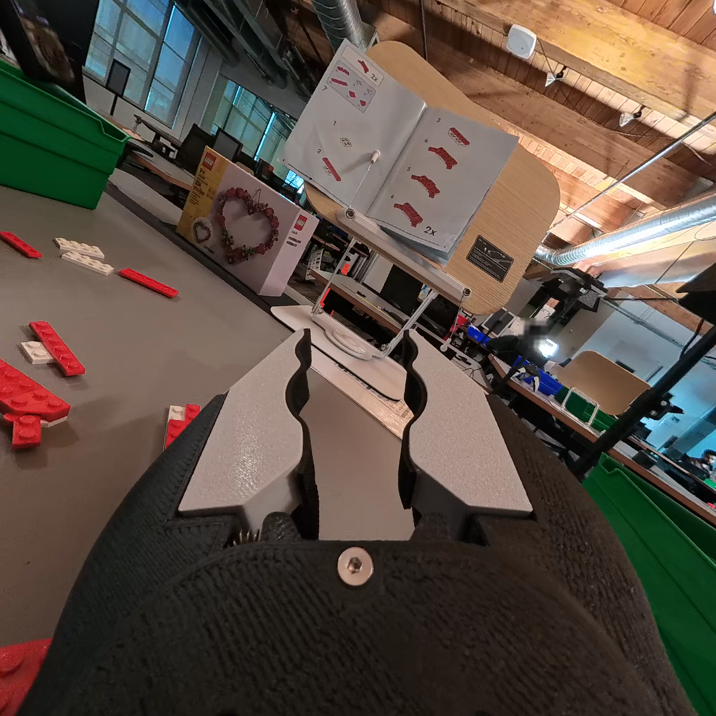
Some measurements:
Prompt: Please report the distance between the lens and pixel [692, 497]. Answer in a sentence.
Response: The camera is 1.5 m from pixel [692, 497].

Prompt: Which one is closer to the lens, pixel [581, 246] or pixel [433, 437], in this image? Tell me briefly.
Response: Pixel [433, 437].

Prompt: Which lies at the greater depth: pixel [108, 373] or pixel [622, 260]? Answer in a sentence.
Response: I think pixel [622, 260].

